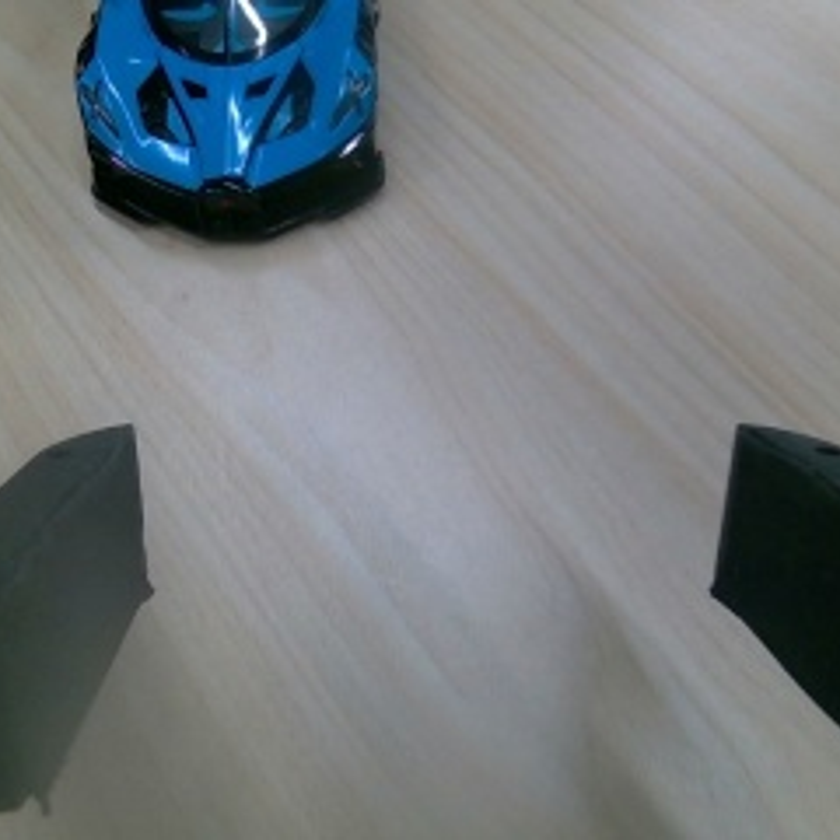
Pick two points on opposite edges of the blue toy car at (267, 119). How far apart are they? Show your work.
Real size ≈ 6.2 cm
Endpoints: (85, 119), (372, 119)
Size in pixels = 372 − 85 = 287 px
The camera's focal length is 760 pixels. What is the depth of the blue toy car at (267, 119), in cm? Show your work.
Depth = focal length × real size / size in pixels = 760 × 6.2 / 287 = 16.4 cm
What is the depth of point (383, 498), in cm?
14.1
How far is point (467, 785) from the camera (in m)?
0.118
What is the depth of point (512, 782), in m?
0.118
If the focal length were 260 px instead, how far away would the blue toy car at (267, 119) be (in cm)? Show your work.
Depth = focal length × real size / size in pixels = 260 × 6.2 / 287 = 5.6 cm
